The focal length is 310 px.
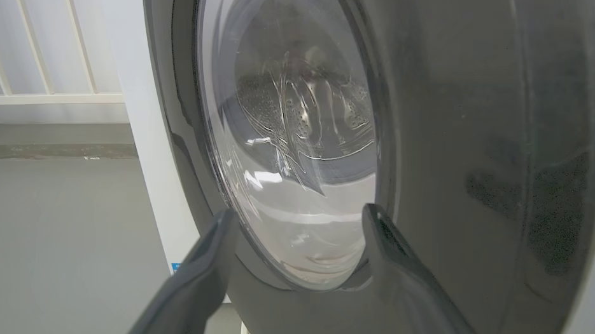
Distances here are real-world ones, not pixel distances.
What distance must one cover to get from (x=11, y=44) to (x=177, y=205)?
1.223 meters

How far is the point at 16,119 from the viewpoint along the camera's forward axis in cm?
137.7

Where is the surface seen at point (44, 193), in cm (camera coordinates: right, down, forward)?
(-82.8, 8.9, 103.8)

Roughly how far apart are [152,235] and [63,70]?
34.27 inches

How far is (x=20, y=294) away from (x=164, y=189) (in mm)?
481

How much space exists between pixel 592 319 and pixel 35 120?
1.992 metres

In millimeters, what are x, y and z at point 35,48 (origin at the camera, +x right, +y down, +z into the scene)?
(-994, -450, 1176)

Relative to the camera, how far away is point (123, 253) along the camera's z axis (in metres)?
0.793

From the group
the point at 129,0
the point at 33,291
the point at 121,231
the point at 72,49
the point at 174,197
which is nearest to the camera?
the point at 129,0

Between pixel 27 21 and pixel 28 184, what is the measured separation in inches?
23.59

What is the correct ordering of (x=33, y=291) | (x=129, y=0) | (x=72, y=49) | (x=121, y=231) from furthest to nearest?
(x=72, y=49) > (x=121, y=231) > (x=33, y=291) > (x=129, y=0)

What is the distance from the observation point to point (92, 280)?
71.7 cm

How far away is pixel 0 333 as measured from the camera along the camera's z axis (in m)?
0.595

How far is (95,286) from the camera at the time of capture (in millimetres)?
703

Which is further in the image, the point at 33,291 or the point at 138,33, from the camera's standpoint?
the point at 33,291

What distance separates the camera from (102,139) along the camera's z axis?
1.277 metres

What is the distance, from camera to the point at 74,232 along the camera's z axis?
0.868 m

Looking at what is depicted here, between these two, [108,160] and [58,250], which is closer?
[58,250]

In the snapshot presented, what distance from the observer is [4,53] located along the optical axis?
3.897 feet

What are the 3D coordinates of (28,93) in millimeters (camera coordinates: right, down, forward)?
(-1097, -300, 1276)

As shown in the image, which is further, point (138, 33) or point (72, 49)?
point (72, 49)

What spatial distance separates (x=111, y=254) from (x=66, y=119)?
3.036 ft

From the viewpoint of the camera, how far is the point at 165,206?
530mm
